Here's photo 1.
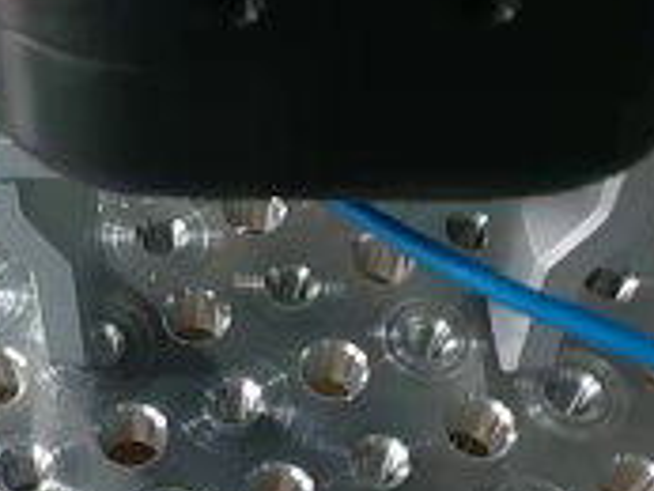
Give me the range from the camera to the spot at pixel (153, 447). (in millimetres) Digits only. 152
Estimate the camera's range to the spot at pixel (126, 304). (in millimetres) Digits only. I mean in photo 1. 156
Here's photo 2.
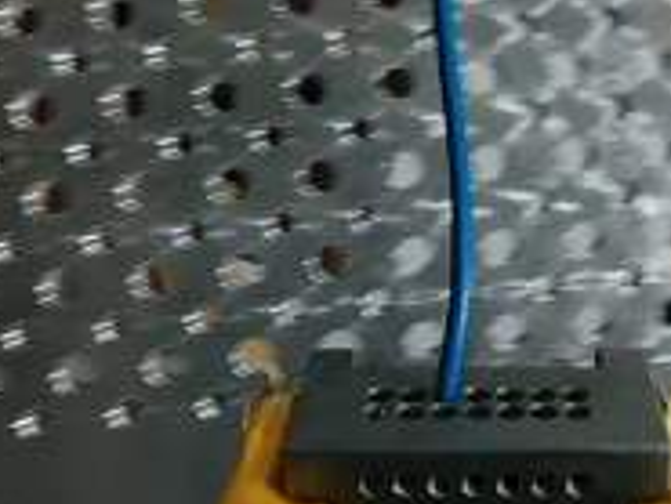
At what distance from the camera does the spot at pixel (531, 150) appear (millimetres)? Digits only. 250
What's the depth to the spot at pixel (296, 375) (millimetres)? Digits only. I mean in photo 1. 152
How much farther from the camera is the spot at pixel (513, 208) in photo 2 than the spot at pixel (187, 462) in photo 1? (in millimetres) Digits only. 107
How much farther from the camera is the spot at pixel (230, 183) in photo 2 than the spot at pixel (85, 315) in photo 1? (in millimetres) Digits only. 108
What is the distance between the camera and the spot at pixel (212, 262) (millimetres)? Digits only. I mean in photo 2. 253
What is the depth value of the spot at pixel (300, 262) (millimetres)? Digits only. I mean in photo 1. 163
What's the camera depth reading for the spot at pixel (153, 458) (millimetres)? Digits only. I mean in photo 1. 151
